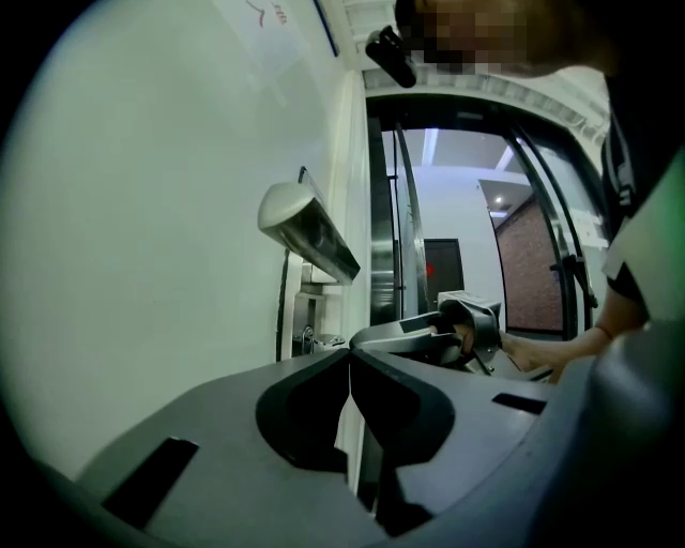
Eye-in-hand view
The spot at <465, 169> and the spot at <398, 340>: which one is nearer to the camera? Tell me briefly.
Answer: Going with the spot at <398, 340>.
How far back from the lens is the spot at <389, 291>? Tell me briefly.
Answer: Estimated at 54.2 cm.
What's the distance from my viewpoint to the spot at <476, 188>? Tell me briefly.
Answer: About 288.0 cm from the camera.
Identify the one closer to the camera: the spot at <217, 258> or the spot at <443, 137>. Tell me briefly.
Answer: Looks like the spot at <217, 258>.
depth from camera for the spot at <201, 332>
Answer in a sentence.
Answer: It's about 7.6 cm away.
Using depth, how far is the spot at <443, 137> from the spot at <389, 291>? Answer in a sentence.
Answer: The distance is about 497.6 cm.
